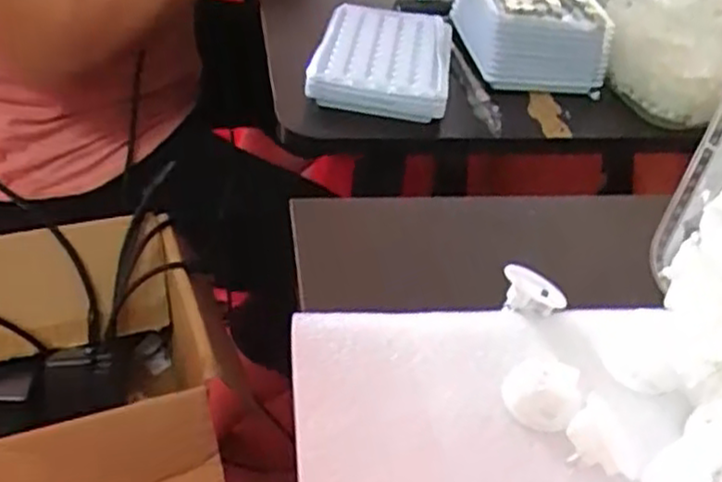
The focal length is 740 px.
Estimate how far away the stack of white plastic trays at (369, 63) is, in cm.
55.4
